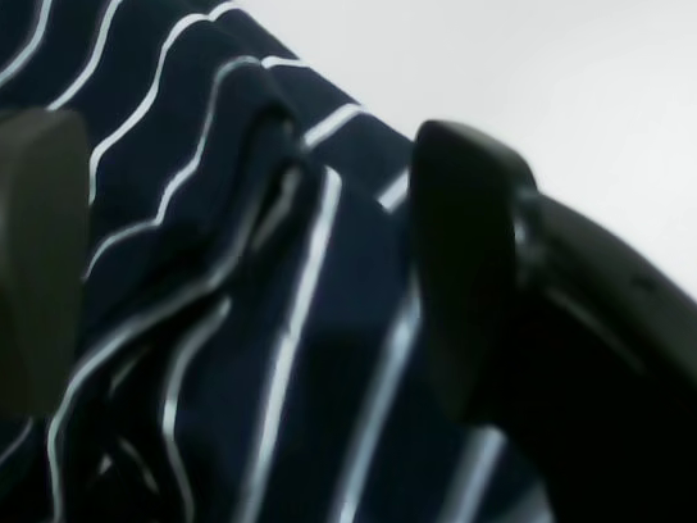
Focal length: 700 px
### camera to the t-shirt at (238,432) distance pls
A) 218 mm
B) 372 mm
A

### How far off is the surface at (591,116) from whoever took this picture?
A) 199 mm
B) 112 mm
A

### Which of these two is further from the camera: the surface at (399,95), the surface at (637,278)?
A) the surface at (637,278)
B) the surface at (399,95)
B

### Camera-to-surface at (283,367) range?
A) 50 mm
B) 447 mm
C) 104 mm
D) 215 mm
D

